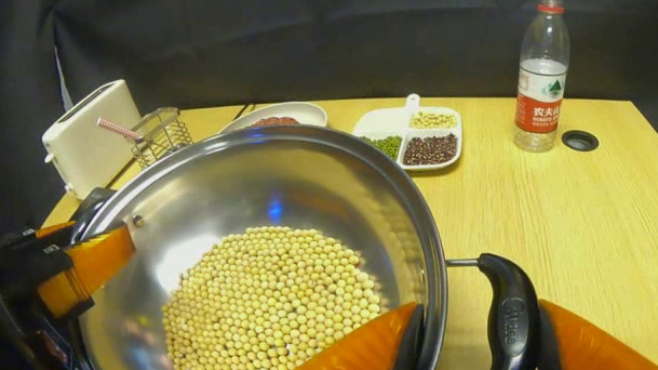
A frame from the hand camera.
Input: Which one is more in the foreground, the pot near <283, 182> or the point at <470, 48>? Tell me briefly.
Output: The pot near <283, 182> is in front.
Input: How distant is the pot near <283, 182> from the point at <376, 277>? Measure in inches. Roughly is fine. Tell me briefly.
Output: ~4 inches
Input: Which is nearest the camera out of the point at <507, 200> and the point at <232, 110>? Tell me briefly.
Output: That would be the point at <507, 200>.
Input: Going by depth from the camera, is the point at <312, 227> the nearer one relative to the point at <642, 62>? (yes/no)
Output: Yes.
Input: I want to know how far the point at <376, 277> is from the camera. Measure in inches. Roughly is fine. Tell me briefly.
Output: That's 8 inches.
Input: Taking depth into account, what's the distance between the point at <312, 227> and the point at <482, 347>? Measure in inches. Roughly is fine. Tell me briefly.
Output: My estimate is 7 inches.
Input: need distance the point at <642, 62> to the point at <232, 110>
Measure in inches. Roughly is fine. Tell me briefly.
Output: Around 33 inches.
